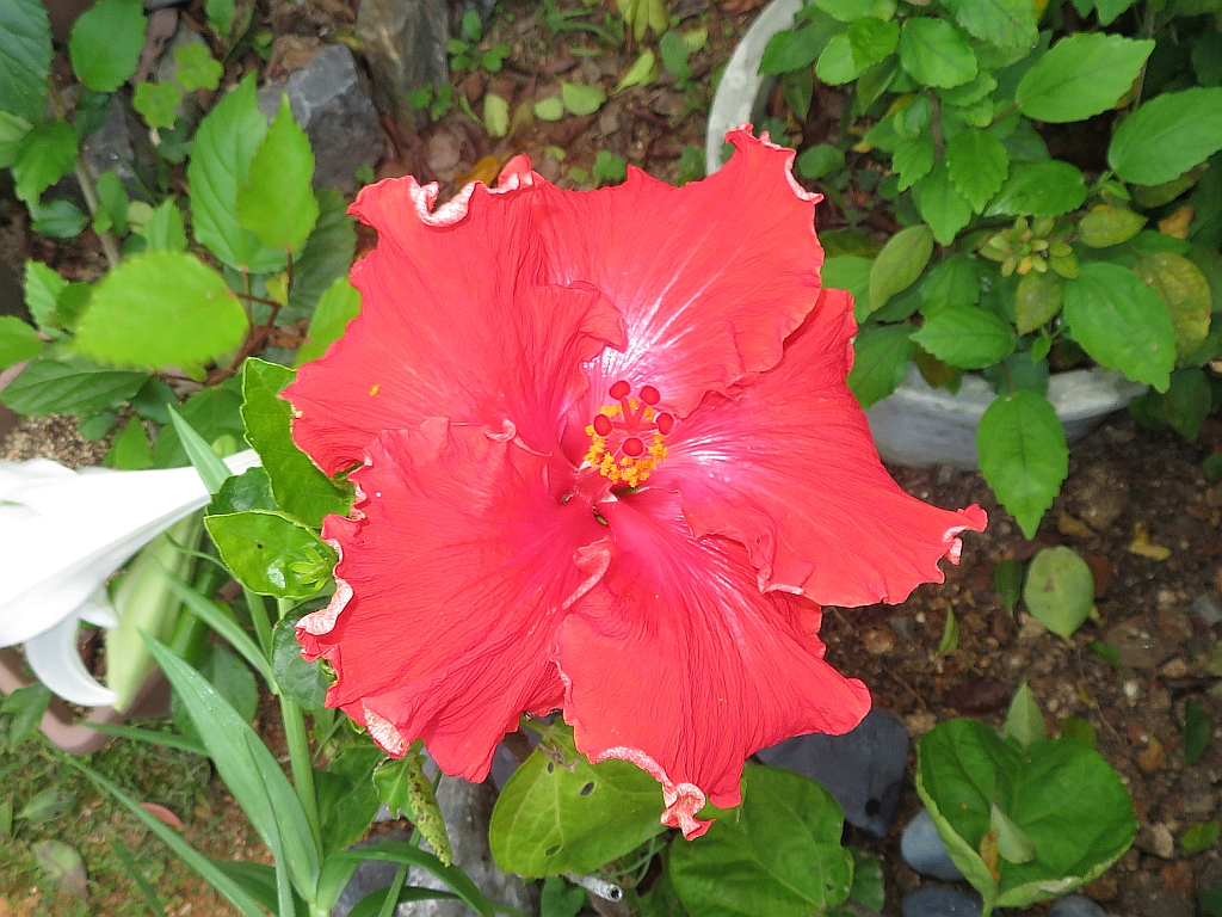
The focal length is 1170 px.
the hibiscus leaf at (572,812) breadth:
5.1 cm.
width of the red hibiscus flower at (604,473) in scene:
14.8 cm.
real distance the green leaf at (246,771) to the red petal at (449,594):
10.4 cm.
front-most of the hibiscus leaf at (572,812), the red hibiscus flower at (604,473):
The red hibiscus flower.
